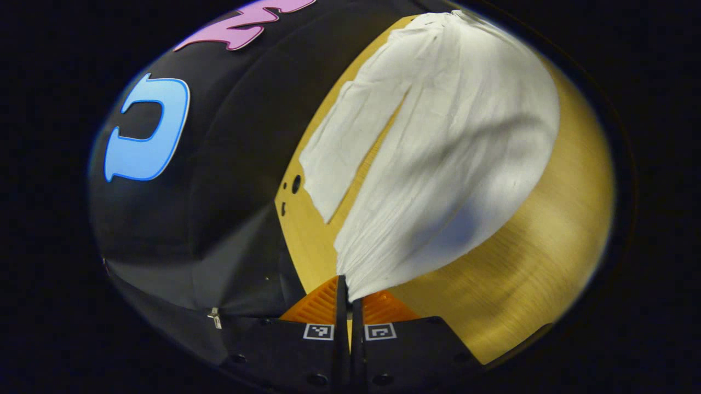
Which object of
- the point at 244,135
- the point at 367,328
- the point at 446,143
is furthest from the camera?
the point at 244,135

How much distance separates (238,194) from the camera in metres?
0.399

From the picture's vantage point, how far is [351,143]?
0.254 meters

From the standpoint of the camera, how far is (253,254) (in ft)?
1.474

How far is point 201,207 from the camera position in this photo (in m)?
0.330

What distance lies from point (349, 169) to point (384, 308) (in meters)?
0.202

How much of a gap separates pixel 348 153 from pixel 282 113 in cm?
24.9

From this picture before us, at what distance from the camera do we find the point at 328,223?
0.841 feet

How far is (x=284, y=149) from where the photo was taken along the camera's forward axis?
423mm

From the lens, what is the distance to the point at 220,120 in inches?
10.44

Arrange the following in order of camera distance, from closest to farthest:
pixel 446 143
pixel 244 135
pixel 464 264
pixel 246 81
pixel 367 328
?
pixel 367 328
pixel 464 264
pixel 446 143
pixel 246 81
pixel 244 135

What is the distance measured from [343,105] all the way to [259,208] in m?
0.389

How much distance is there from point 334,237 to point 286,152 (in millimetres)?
319

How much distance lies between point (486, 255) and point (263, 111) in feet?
1.545

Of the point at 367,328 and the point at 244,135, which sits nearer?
the point at 367,328

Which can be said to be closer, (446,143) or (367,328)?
(367,328)

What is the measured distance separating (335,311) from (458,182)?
0.451ft

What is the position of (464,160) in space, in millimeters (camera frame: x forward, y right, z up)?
(119, 95, 36)

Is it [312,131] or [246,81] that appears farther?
[312,131]

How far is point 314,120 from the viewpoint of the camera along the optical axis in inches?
16.25

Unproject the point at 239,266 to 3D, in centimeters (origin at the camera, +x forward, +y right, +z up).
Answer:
(41.7, -33.3, -23.2)

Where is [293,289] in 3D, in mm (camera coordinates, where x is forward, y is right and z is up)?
(463, -175, -326)

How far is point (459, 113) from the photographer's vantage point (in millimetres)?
126
